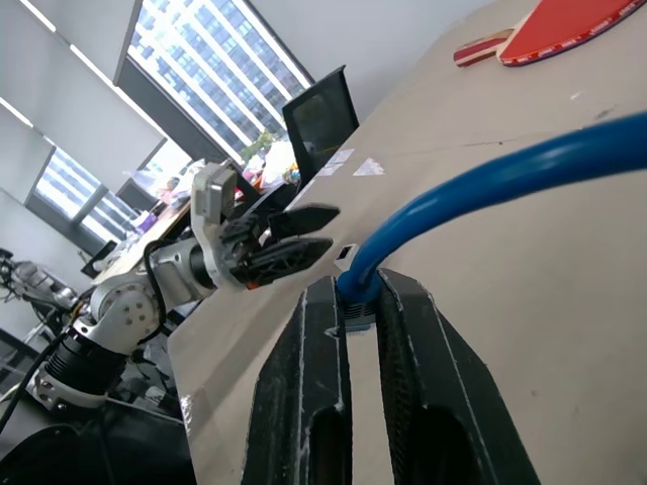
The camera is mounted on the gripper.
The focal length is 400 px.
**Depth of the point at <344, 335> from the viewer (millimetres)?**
71

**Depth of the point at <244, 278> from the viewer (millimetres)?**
354

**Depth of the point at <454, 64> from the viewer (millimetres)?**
592

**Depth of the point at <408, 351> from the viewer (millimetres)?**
65

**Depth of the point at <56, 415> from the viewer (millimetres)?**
337

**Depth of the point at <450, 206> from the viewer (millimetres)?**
62

